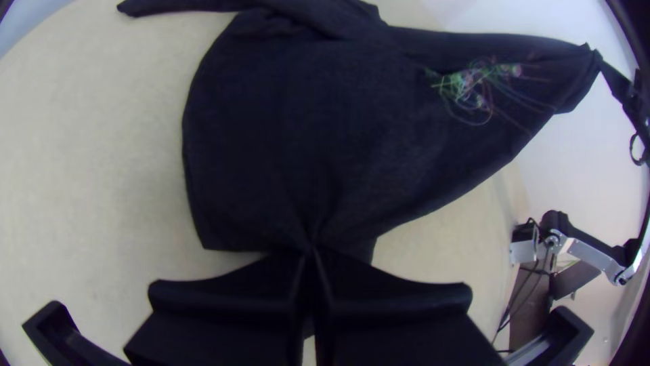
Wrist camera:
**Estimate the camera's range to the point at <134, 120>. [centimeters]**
12.0 centimeters.

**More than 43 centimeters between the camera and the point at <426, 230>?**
No.

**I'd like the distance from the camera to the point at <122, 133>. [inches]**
4.5 inches.

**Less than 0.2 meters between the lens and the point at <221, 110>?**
Yes.

